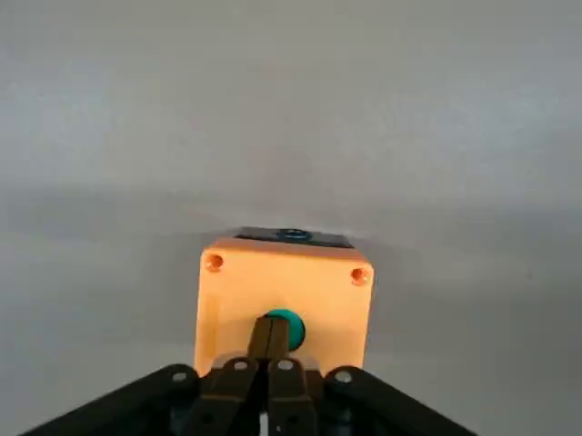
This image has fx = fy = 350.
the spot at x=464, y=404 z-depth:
25 centimetres.
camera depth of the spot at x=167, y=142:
22 centimetres.
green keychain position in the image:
Not in view.
